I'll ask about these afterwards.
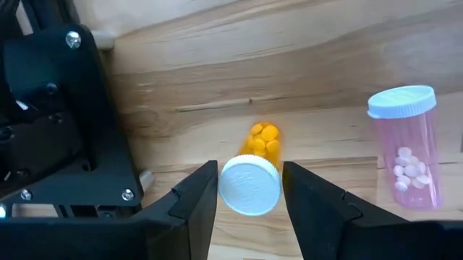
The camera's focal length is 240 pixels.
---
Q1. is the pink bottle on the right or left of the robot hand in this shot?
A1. right

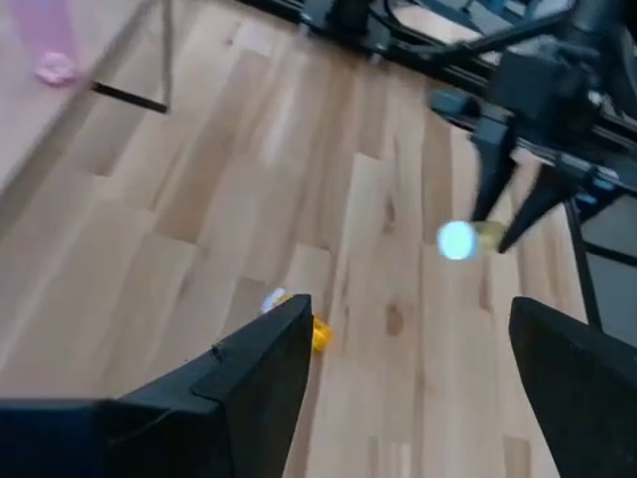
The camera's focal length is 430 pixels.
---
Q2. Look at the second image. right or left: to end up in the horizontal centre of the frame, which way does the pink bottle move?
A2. right

